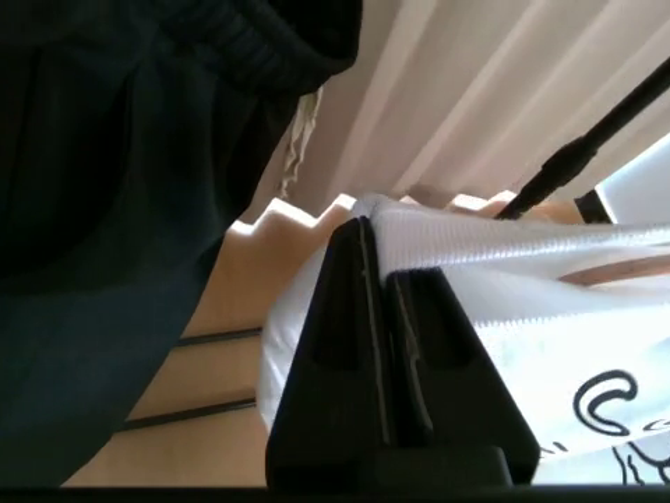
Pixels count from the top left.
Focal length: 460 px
How far back from the lens is the spot at (441, 122), in cm?
99.1 centimetres.
Quick one: the spot at (263, 241) or the spot at (131, 471), which is farther out from the camera?
The spot at (263, 241).
From the camera's point of view, is the spot at (455, 78) or the spot at (201, 369) farther away?
The spot at (201, 369).
What's the camera's distance to the spot at (510, 95), in cm?
93.4 centimetres.
Is it more than 200 centimetres from the camera to the spot at (169, 463)?
No.
Measure the straight-line distance from the spot at (510, 95) to the spot at (455, 78). In cm, please.
14.2 centimetres.
